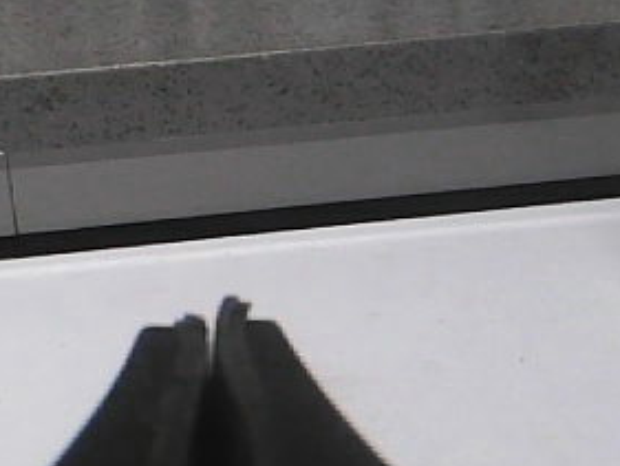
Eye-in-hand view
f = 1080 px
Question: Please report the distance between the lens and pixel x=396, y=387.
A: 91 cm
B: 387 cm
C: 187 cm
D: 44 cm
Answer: D

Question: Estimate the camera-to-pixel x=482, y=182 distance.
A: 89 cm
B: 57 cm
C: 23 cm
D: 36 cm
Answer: B

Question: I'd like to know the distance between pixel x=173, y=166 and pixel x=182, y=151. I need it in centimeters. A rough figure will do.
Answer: 1 cm.

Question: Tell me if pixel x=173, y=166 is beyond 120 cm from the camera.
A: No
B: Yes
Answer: A

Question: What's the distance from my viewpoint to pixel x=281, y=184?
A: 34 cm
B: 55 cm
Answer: B

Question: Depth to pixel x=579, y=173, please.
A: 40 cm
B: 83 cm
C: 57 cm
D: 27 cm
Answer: C

